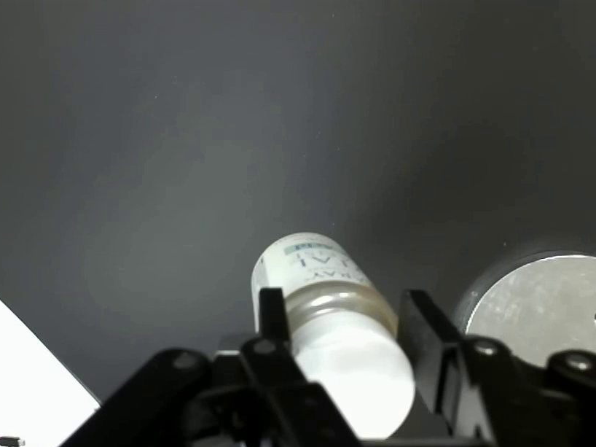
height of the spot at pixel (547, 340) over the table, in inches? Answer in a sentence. It's 0.7 inches up.
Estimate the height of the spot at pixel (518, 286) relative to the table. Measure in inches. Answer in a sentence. Its height is 0.7 inches.
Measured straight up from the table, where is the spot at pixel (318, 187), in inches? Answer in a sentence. Its height is 0.0 inches.
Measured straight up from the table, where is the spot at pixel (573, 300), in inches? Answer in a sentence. Its height is 0.8 inches.
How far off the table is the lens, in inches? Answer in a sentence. It's 17.3 inches up.
